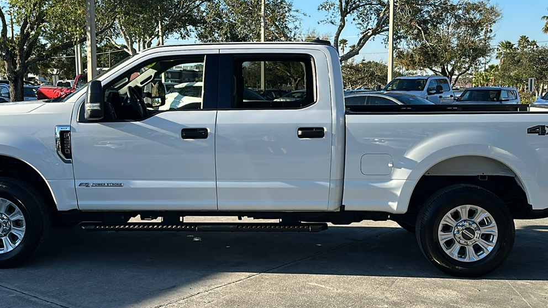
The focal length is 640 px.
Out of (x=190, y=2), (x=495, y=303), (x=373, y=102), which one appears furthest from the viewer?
(x=190, y=2)

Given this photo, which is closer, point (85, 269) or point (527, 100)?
point (85, 269)

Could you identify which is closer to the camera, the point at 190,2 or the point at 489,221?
the point at 489,221

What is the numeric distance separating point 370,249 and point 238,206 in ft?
5.77

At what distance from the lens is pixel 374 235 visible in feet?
24.2

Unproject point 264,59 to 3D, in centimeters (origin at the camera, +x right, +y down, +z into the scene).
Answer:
(-9, -86, 582)

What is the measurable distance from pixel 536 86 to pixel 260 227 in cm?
6831

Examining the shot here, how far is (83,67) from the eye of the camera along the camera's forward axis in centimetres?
5989

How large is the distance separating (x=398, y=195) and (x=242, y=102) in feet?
5.24

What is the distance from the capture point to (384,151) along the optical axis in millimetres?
5561

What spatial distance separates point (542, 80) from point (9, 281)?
6399 cm

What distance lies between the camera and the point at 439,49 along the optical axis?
101ft

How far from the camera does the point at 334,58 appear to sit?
5815mm

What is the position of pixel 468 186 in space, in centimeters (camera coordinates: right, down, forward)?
(170, 29, 565)

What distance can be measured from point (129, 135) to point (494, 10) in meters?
41.3

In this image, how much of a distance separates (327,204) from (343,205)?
15 cm

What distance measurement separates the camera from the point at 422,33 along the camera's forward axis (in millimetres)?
28614

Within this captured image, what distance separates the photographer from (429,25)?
29319 mm

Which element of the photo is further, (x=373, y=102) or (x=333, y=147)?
(x=373, y=102)

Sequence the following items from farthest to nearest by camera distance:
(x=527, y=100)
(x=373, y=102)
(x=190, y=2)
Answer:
(x=527, y=100) > (x=190, y=2) > (x=373, y=102)

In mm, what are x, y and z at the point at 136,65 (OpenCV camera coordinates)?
(-1248, -802, 5775)

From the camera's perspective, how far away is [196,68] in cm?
582

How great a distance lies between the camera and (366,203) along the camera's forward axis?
18.6 feet
